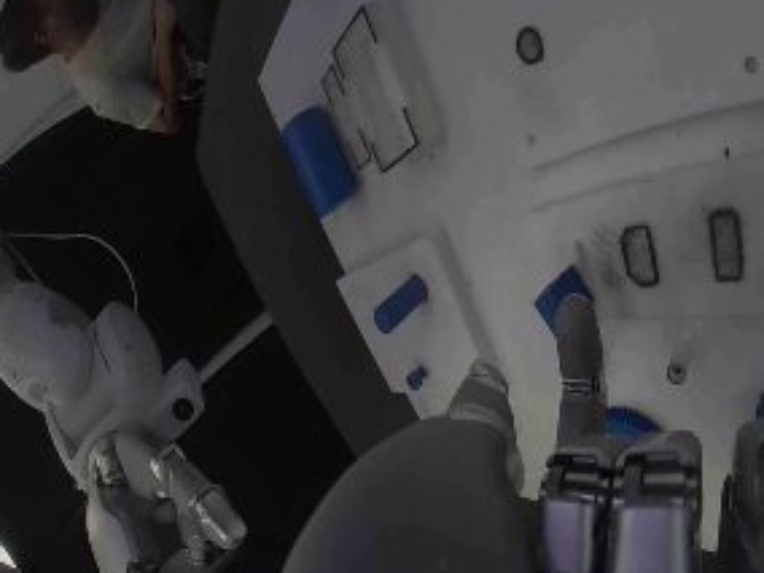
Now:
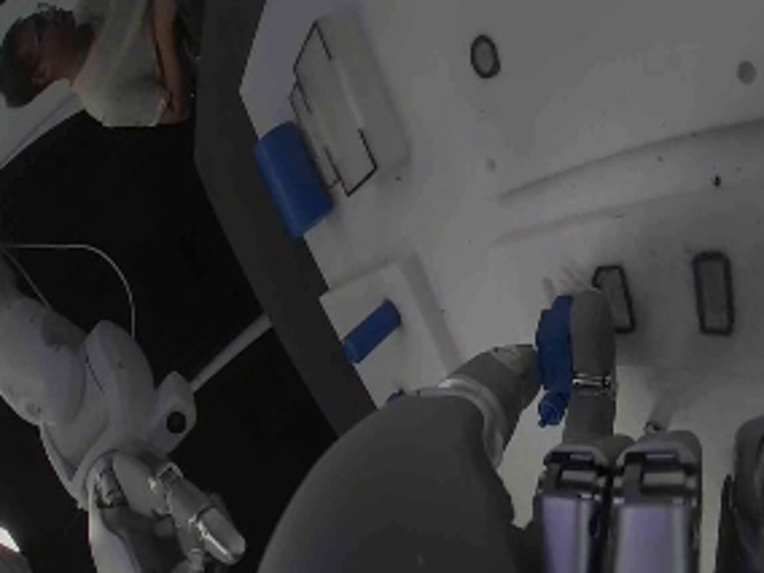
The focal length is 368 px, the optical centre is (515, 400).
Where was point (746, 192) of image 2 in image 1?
[751, 160]
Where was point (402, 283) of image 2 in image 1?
[432, 257]
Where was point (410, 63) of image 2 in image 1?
[451, 50]
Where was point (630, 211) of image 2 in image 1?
[655, 178]
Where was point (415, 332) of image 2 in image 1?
[442, 303]
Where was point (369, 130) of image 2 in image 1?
[412, 109]
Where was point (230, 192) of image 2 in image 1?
[236, 186]
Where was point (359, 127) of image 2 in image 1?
[402, 106]
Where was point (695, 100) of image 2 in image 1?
[710, 86]
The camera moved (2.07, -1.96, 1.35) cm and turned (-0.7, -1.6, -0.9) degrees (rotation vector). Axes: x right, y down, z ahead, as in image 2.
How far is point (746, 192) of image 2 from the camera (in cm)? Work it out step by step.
Same point in image 1: (751, 160)
Lens distortion: too large to triangulate
Depth by eye ~ 8.3 cm
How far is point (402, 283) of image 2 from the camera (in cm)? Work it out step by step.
Same point in image 1: (432, 257)
Lens distortion: too large to triangulate
Depth by eye ~ 19.9 cm
